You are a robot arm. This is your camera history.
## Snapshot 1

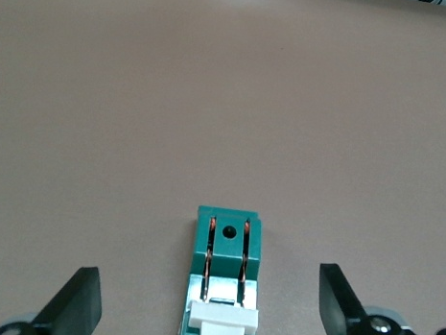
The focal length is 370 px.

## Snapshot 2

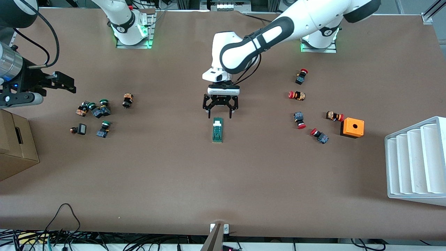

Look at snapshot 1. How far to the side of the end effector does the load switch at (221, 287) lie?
Right by 0.1 inches.
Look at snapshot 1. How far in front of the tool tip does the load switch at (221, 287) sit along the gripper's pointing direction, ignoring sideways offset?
2.1 inches.
